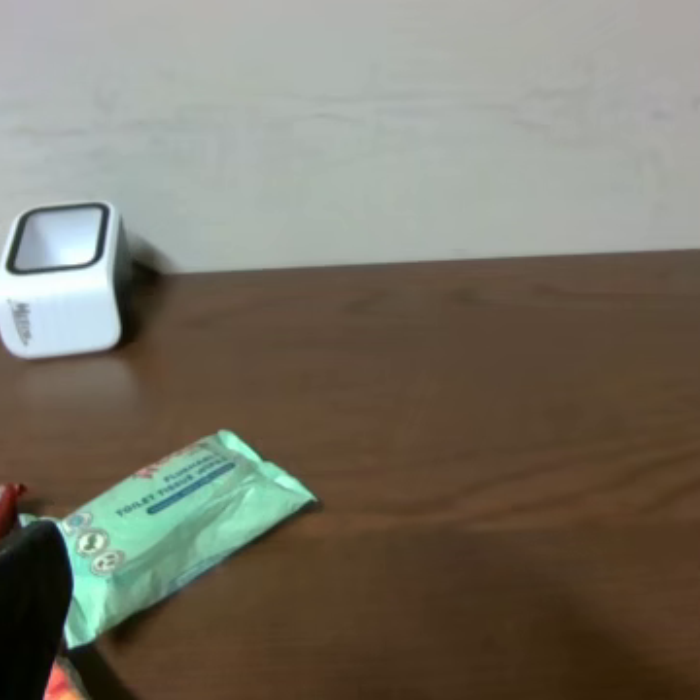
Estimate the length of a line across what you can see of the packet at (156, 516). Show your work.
True size ~ 5.9 cm
Edge pixels: (131, 477), (195, 577)
Size in pixels = sqrt((195 - 131)**2 + (577 - 477)**2) = 119 px
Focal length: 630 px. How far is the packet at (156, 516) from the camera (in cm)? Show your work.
Distance = focal length * true size / size in pixels = 630 * 5.9 / 119 = 31.2 cm
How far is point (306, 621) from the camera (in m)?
0.277
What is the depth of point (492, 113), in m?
0.542
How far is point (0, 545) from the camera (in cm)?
8.4
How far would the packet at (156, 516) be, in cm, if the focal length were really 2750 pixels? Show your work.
Distance = focal length * true size / size in pixels = 2750 * 5.9 / 119 = 136.3 cm
